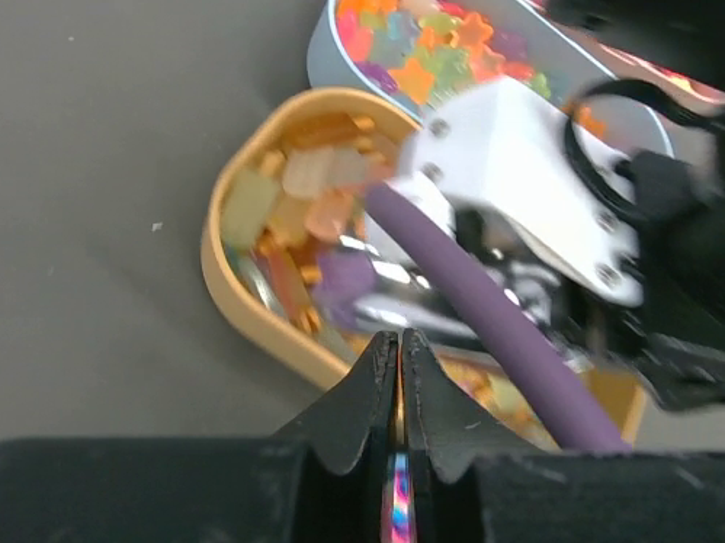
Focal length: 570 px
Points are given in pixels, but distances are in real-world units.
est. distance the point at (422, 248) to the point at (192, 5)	18.8 centimetres
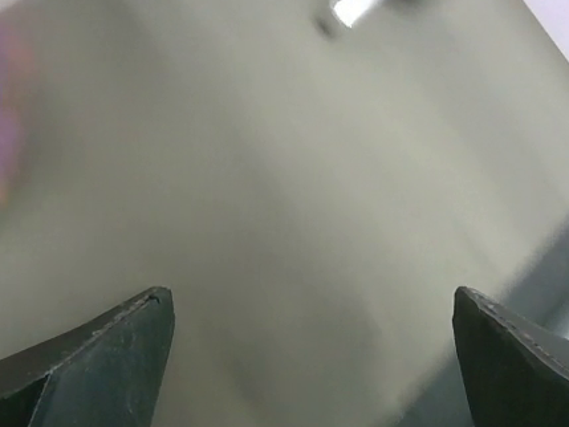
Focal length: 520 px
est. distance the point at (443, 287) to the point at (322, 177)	5.7 centimetres
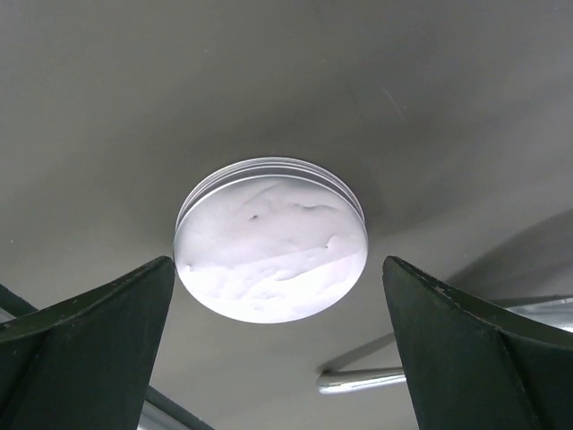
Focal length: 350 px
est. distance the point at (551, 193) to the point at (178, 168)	16.2 centimetres
